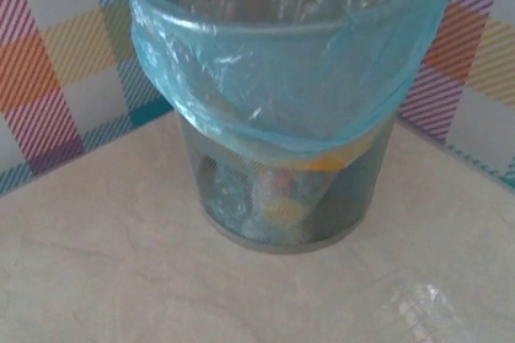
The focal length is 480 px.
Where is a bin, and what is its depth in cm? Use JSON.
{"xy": [278, 95], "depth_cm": 35.3}
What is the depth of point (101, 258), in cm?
56.2
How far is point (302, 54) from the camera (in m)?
0.325
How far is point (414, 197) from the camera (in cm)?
57.5
